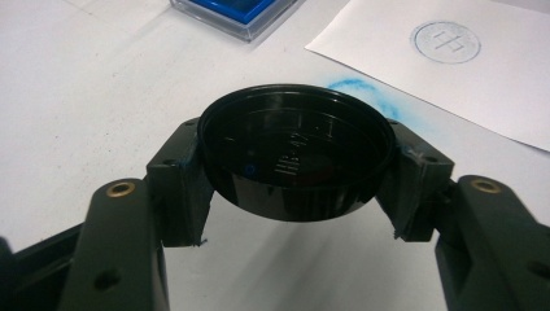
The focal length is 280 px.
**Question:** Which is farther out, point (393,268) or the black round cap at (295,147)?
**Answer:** It would be point (393,268).

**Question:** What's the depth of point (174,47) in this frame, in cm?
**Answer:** Point (174,47) sits about 20.7 cm away.

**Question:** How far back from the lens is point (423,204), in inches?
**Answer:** About 2.4 in.

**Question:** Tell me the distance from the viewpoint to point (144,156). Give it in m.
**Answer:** It's about 0.162 m away.

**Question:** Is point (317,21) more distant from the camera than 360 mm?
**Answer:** nope

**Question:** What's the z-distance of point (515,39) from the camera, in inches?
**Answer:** 7.0 in.

